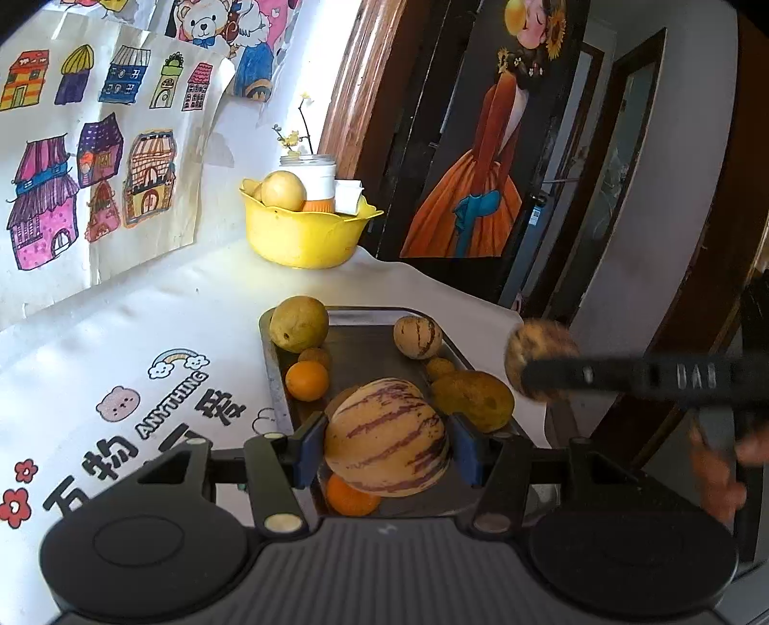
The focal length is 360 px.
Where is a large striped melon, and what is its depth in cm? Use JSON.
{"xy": [385, 439], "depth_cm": 12.1}
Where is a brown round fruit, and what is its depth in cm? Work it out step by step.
Position in the image: (417, 337)
Edges: (393, 335), (442, 340)
Span in the image = √((442 - 393)² + (340 - 335)²) = 49 px
Physical span ≈ 5.1 cm
Distance from the camera = focal length · physical span / span in the image = 360 · 5.1 / 49 = 37.5 cm
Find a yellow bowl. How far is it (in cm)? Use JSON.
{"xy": [292, 239], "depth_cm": 44.4}
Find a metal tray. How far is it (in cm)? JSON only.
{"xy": [361, 348], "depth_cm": 37.3}
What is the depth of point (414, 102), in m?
0.682
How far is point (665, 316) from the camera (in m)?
0.752
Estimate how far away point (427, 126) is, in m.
0.748
